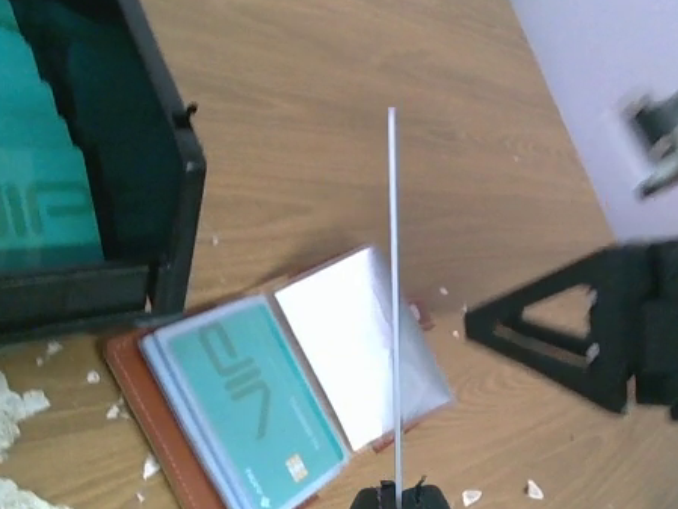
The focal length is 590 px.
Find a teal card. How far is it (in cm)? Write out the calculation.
Position in the image: (257, 408)
Edge pixels: (198, 315), (301, 500)
Apparent span = sqrt((301 - 198)^2 + (500 - 315)^2) = 212 px
Real span: about 9.4 cm
Depth = focal length * real span / apparent span = 590 * 9.4 / 212 = 26.2 cm
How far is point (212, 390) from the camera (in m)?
0.252
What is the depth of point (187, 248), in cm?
22.0
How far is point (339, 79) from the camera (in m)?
0.419
